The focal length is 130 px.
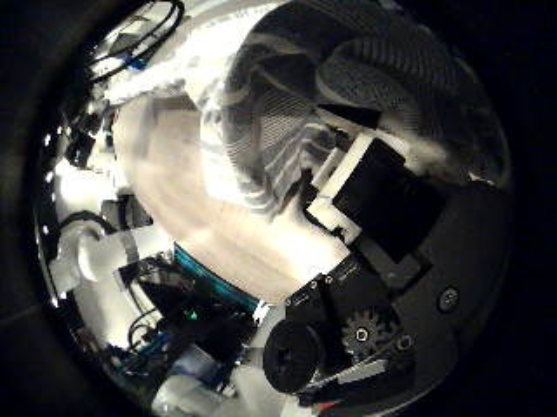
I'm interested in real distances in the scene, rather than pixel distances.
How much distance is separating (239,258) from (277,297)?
3.20 inches

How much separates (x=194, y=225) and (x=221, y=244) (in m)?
0.063

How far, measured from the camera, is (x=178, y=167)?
0.638 feet

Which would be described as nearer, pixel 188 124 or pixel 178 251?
pixel 188 124

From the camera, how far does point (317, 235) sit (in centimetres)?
14.0

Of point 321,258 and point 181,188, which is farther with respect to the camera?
point 181,188

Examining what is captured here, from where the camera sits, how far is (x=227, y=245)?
179 millimetres

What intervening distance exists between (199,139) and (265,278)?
0.229m

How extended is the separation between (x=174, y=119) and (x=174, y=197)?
160 mm

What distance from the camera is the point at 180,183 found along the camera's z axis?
0.196m

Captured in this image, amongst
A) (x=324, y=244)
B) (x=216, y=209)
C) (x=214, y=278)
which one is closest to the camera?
(x=324, y=244)

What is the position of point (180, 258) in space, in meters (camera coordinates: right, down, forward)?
(-0.317, 0.179, 0.365)

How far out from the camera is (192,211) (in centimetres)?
19.3

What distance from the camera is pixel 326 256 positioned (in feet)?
0.455

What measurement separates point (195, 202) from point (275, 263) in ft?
0.495

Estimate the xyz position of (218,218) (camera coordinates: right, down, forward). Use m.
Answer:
(-0.079, 0.018, 0.178)

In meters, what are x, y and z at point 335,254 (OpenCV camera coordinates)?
(0.069, 0.056, 0.135)

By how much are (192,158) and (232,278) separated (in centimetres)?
20.1

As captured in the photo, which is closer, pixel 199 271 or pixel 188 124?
pixel 188 124

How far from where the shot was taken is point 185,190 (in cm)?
19.4

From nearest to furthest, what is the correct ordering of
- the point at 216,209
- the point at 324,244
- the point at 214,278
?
the point at 324,244 → the point at 216,209 → the point at 214,278

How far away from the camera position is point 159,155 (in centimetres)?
21.3

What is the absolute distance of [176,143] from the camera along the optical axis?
191 millimetres
